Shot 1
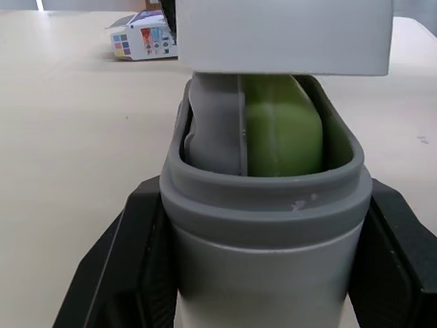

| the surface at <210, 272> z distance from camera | 7.1 centimetres |
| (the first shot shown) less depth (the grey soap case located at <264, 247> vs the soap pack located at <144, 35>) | the grey soap case |
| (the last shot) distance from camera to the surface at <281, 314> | 7.3 centimetres |
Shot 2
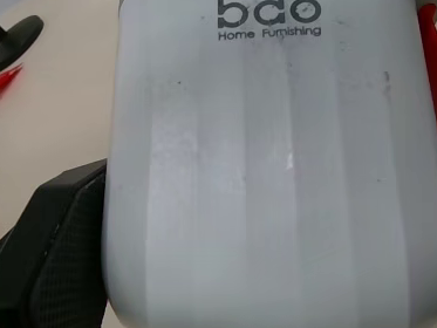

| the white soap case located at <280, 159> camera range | 7.4 centimetres |
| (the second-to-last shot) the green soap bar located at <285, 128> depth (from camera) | 6.8 centimetres |
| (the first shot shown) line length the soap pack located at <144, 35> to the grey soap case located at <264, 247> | 33.6 centimetres |
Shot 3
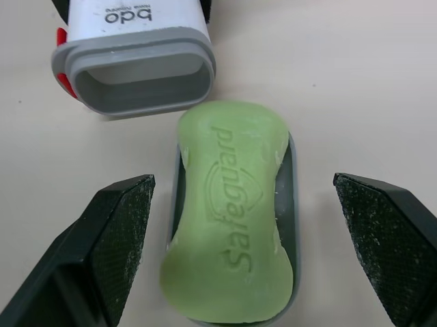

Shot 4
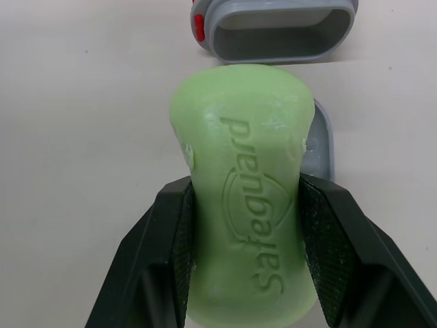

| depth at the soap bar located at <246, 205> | 7.8 centimetres |
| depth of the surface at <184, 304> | 6.8 centimetres |
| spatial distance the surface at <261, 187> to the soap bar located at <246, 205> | 0.7 centimetres |
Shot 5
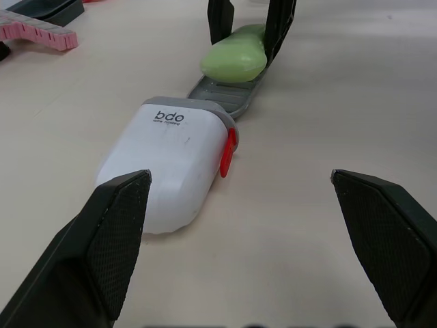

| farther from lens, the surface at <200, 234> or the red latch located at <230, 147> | the red latch located at <230, 147> |
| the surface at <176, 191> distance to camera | 13.9 centimetres |
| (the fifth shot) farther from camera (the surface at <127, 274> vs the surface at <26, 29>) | the surface at <26, 29> |
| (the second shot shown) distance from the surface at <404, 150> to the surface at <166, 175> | 4.0 centimetres |
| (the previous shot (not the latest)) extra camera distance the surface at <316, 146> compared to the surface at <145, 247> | 5.2 centimetres |
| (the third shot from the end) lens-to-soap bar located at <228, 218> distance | 8.8 centimetres |
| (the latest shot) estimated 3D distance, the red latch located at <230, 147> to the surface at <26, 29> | 36.0 centimetres |
